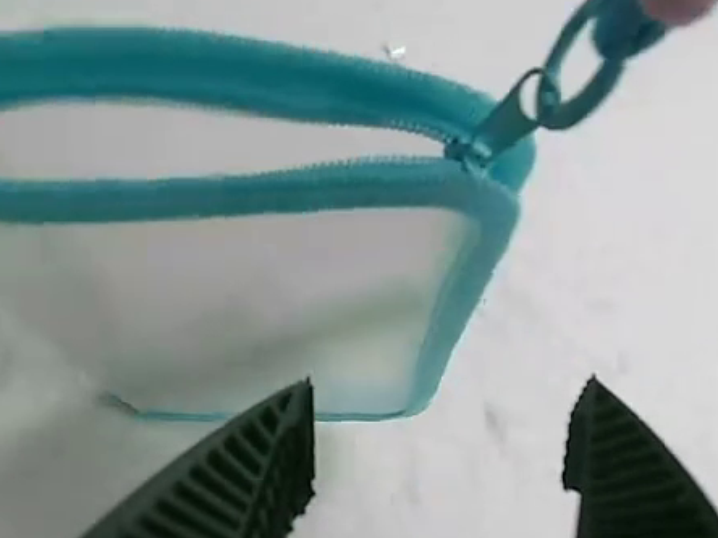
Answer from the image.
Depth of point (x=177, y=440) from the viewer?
~306 mm.

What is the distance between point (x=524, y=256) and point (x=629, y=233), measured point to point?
~71 mm.

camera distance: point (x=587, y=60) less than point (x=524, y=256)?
No.

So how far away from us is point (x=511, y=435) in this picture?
~345 mm.

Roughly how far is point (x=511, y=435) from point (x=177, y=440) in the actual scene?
~152 mm.

